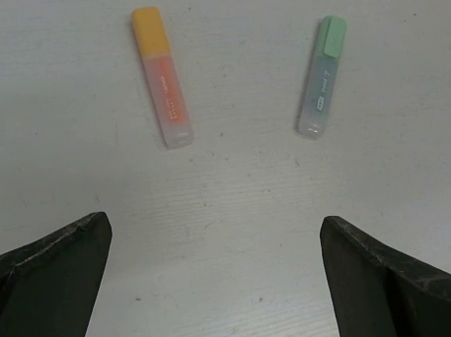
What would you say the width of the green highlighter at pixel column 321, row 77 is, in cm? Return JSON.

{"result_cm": 2.4}

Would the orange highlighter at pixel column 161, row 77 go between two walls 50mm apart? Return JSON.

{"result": true}

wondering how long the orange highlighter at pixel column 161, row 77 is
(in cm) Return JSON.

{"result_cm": 11.6}

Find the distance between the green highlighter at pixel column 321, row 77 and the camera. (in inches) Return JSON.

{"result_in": 13.4}

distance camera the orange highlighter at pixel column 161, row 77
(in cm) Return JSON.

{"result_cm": 30.8}

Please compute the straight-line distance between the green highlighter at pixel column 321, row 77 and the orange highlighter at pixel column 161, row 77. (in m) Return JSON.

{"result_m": 0.139}

